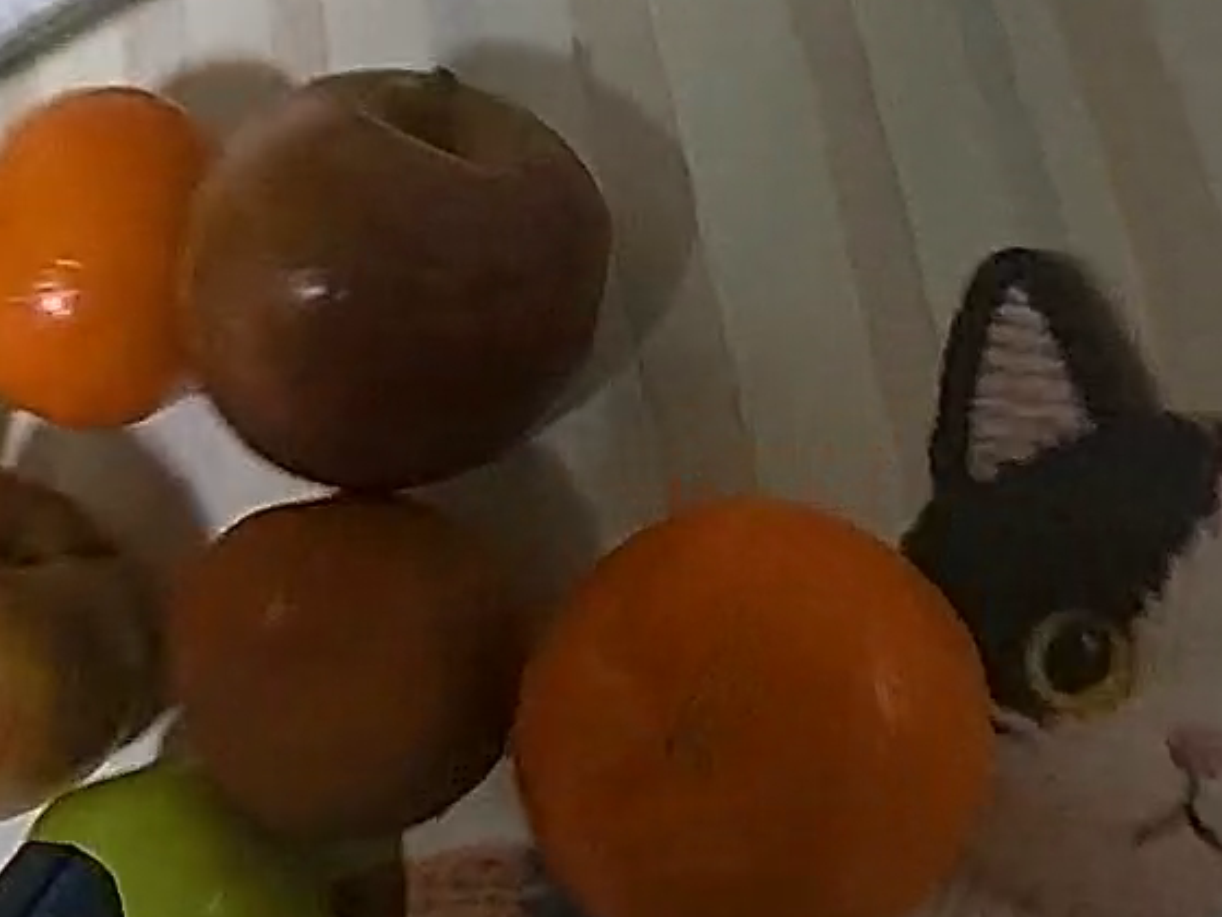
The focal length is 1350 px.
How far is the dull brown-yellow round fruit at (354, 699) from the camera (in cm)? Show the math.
True span ~ 5.1 cm
Edge pixels: (335, 499), (368, 836)
Span in pixels = sqrt((368 - 335)**2 + (836 - 499)**2) = 339 px
Distance from the camera = focal length * true span / span in pixels = 1350 * 5.1 / 339 = 20.3 cm
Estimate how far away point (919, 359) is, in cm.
21.0
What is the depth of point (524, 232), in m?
0.187
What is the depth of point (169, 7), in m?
0.270
